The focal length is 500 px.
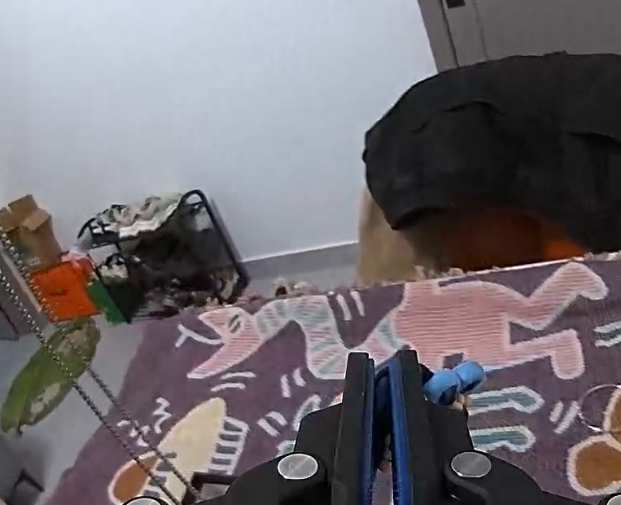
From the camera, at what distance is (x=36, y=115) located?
208.1 cm

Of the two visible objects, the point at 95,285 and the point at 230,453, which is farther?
the point at 95,285

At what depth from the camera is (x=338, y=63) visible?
162.7cm

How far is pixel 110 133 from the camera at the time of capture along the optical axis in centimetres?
202.6

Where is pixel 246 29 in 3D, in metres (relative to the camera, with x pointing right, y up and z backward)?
(-0.243, 0.776, -1.636)

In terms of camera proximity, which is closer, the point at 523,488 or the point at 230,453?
the point at 523,488

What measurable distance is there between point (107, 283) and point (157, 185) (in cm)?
53.5

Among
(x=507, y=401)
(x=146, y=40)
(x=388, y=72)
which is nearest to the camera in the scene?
(x=507, y=401)

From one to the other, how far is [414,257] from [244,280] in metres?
1.598

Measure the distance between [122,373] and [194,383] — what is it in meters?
1.614

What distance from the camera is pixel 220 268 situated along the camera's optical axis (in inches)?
83.98

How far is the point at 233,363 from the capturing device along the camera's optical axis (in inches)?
22.30

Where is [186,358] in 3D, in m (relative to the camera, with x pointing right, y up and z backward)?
(-0.154, -0.130, -0.598)

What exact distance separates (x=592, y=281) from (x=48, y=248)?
263.8 cm

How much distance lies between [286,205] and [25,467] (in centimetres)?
146.8

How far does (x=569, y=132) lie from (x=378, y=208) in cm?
28.3

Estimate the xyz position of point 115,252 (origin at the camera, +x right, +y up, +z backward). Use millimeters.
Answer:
(-899, -2, -2192)

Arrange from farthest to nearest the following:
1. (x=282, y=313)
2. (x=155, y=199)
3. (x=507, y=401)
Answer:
1. (x=155, y=199)
2. (x=282, y=313)
3. (x=507, y=401)

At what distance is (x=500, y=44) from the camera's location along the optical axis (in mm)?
1434

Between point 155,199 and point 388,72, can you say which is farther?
point 155,199

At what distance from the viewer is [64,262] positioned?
242.5cm

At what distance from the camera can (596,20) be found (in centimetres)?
129.0

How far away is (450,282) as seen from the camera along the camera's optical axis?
482mm
